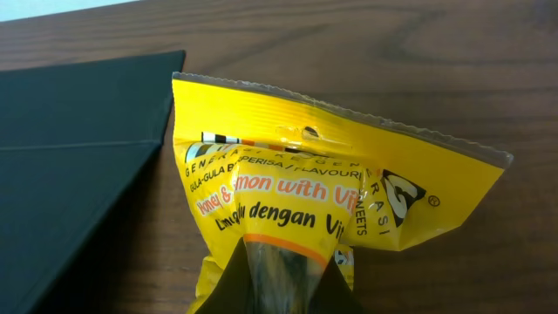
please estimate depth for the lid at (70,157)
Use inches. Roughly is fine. The depth is 7 in.
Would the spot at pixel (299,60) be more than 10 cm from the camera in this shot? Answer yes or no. yes
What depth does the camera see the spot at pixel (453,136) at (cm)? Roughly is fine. Depth: 14 cm.
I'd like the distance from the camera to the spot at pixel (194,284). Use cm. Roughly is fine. About 13 cm.
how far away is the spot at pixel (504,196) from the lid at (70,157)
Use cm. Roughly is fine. About 24 cm, straight-line.
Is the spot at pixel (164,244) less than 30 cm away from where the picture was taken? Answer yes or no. yes
